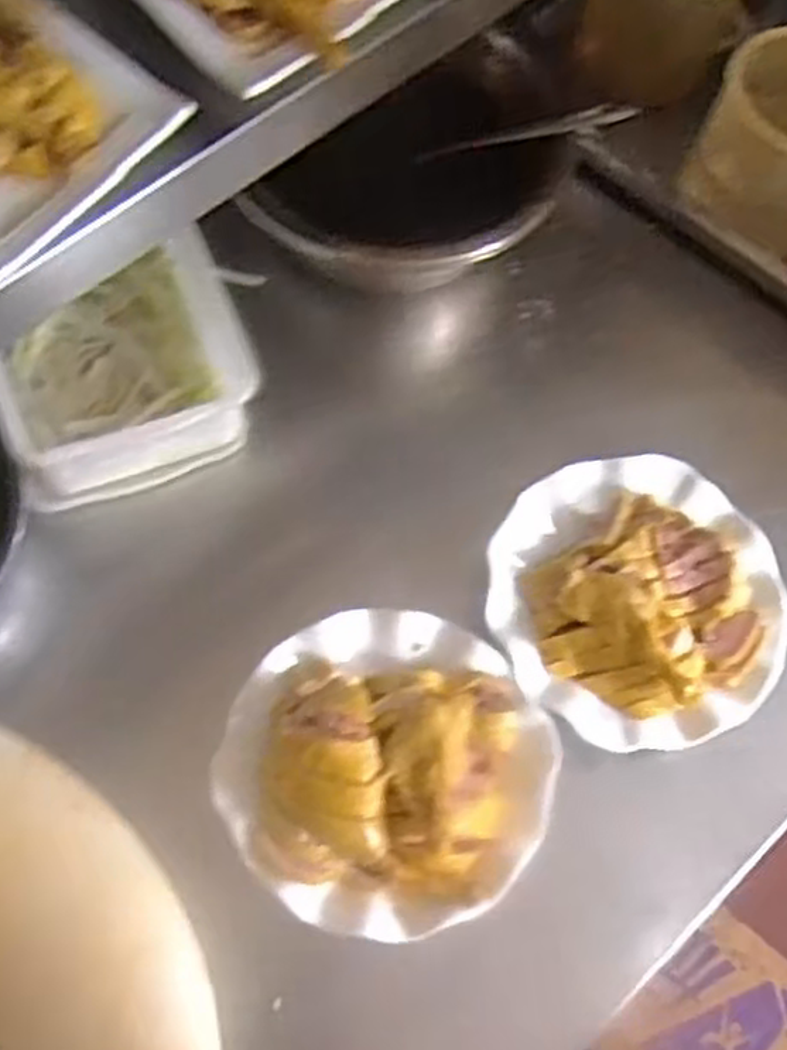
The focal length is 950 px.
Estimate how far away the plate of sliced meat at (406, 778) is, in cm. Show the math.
Edge pixels: (209, 771), (559, 771)
True span ~ 22.3 cm
Span in the image = 559 - 209 = 350 px
Distance = focal length * true span / span in the image = 950 * 22.3 / 350 = 60.5 cm
